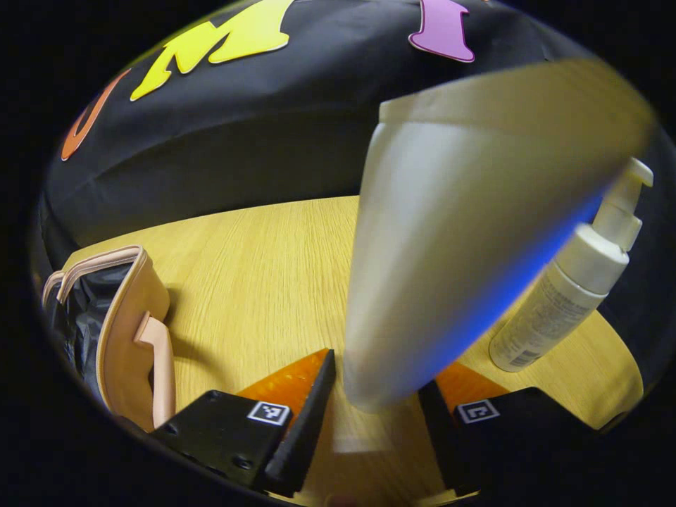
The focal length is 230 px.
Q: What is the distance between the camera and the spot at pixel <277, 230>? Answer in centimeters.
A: Approximately 31.1 centimetres.
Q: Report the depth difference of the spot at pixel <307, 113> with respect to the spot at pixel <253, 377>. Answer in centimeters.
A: Around 15.1 centimetres deeper.
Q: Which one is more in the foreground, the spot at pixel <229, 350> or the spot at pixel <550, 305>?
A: The spot at pixel <550, 305> is closer.
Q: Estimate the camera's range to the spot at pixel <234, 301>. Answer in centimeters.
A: Looks like 20.2 centimetres.
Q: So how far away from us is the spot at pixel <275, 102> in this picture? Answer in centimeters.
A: Approximately 26.2 centimetres.
